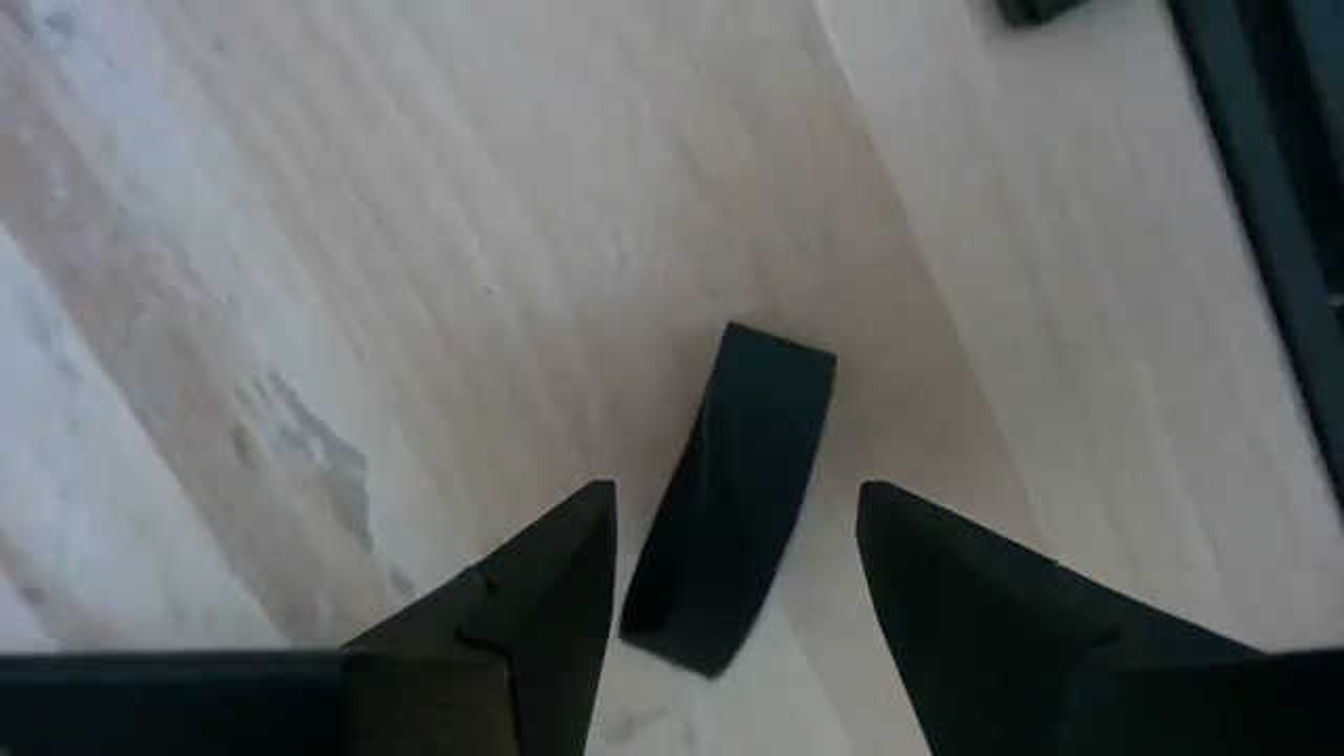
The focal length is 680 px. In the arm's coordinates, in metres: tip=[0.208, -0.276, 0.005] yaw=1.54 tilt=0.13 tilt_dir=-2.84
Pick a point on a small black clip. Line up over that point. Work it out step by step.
Small black clip: at (733, 498)
Spot straight below the gripper: (740, 502)
Error right in the image ≈ -0.001 m
Error up in the image ≈ 0.002 m
Image right, in the arm's axes = (cos(yaw), sin(yaw)) = (cos(1.54), sin(1.54)) = (0.031, 1.000)
Image up, in the arm's axes = (-sin(yaw), cos(yaw)) = (-1.000, 0.031)
Move = error right * image right + error up * image up = -0.001 * (0.031, 1.000) + 0.002 * (-1.000, 0.031) = (-0.002, -0.001) m
New position = tip + move = (0.208, -0.276) + (-0.002, -0.001) = (0.206, -0.277) m
Length of the move = sqrt((-0.002)^2 + (-0.001)^2) = 0.002 m
Already lined up (within 0.02 m)? 0.002 < 0.02, so yes
